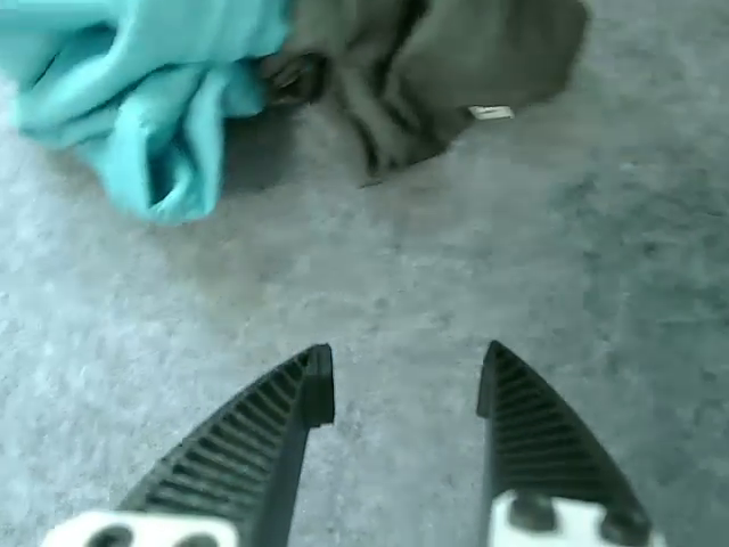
How much more distant from the viewpoint is the spot at (x=57, y=486) than the olive shirt @ (x=456, y=67), in centimetres? 6.1cm
How far away from the viewer does the teal shirt @ (x=148, y=91) sit, in centimetres? 20.8cm
how far away is the spot at (x=284, y=86) from the camera in this shot
Measure in centimetres. 23.3cm
Estimate the camera's range to the spot at (x=725, y=238). Measure in centimetres. 24.4cm
How far is the olive shirt @ (x=456, y=67) away from the teal shirt @ (x=148, y=91), in centimetres? 12.7cm
Give me the direct distance from the spot at (x=284, y=86) to the spot at (x=682, y=230). Measure in centimetres. 19.9cm
Can you estimate how far the spot at (x=473, y=294) is from the spot at (x=725, y=238), in centimetres? 12.0cm
How far apart, point to point, are the spot at (x=92, y=57) and the spot at (x=57, y=486), in centimetres? 22.3cm
